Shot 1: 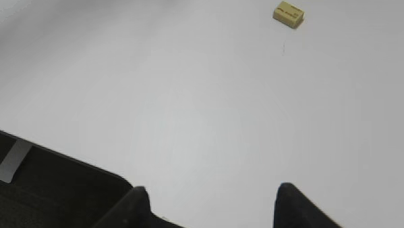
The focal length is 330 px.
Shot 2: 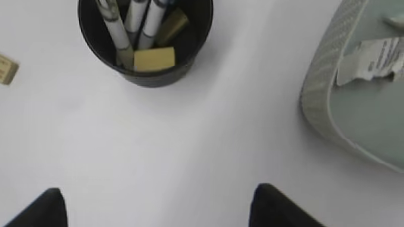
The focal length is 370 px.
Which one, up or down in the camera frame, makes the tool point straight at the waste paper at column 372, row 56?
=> up
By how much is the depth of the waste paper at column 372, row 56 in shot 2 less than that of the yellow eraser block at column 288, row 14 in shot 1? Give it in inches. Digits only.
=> 4.3
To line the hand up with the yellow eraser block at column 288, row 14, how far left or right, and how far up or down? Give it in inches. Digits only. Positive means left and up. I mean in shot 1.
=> -3.7, 1.8
